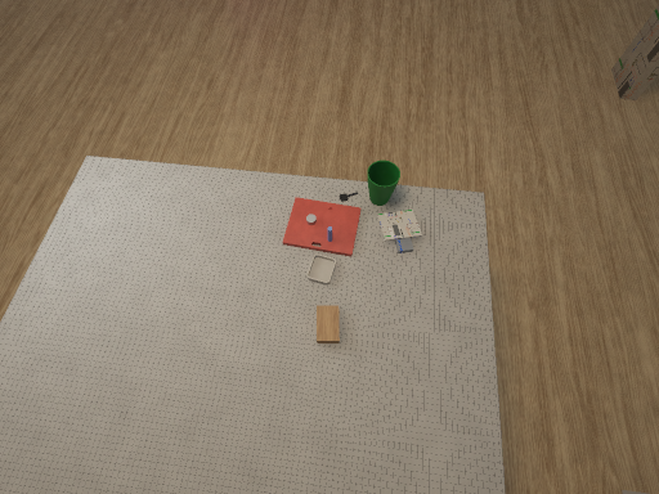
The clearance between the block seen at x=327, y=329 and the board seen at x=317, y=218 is 5.8 inches.
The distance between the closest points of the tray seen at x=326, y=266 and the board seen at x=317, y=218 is 0.7 inches.
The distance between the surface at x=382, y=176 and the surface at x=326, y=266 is 11.7 inches.
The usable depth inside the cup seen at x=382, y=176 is 4.3 inches.
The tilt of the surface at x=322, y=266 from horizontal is 1°.
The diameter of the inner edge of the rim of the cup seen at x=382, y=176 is 3.1 inches.
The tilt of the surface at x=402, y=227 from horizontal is 10°.
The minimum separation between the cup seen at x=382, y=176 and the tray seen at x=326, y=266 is 8.1 inches.
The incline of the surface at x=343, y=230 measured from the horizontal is 0°.
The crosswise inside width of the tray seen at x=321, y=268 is 2.1 inches.
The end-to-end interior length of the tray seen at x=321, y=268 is 2.5 inches.
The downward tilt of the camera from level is 63°.
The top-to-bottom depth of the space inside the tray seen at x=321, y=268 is 0.5 inches.
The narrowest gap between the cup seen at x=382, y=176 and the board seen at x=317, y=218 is 1.5 inches.
